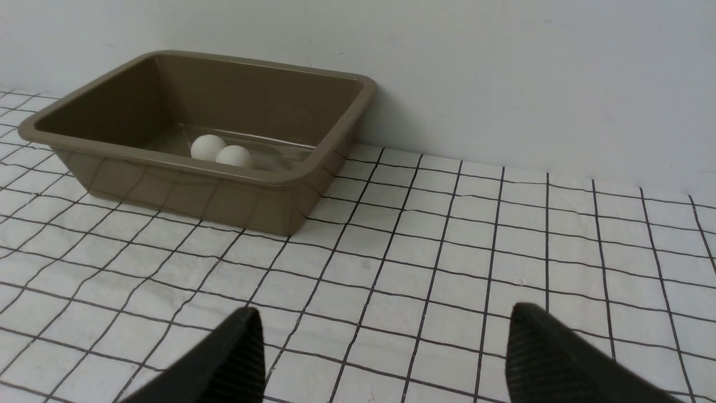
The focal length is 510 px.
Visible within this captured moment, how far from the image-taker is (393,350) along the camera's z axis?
15.79 inches

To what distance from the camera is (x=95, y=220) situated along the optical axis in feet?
1.73

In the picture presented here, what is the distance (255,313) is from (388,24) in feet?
1.66

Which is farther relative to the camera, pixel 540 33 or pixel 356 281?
pixel 540 33

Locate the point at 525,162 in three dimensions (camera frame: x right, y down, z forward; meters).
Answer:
(0.191, -0.059, 0.620)

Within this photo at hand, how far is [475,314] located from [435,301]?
0.04m

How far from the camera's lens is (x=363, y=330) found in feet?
1.37

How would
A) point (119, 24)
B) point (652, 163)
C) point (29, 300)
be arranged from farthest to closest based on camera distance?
point (119, 24), point (652, 163), point (29, 300)

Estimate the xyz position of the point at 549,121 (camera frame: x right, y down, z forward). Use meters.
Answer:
(0.206, -0.102, 0.579)

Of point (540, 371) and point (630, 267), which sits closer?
point (540, 371)

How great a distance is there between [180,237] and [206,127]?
0.22 m

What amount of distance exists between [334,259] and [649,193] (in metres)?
0.37

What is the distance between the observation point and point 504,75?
0.56 m

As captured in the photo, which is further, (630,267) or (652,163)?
(652,163)

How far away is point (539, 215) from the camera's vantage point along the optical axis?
55.1 cm

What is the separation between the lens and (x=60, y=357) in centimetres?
39.1

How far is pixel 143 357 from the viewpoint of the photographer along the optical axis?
391mm

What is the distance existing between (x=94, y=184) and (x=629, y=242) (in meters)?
0.56

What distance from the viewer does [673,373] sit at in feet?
1.28

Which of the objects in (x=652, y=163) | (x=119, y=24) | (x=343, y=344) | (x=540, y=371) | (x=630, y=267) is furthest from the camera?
(x=119, y=24)

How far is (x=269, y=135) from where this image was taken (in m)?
0.66

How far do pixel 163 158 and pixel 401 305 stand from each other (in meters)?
0.25

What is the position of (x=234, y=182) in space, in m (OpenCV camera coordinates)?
(-0.121, -0.025, 0.458)
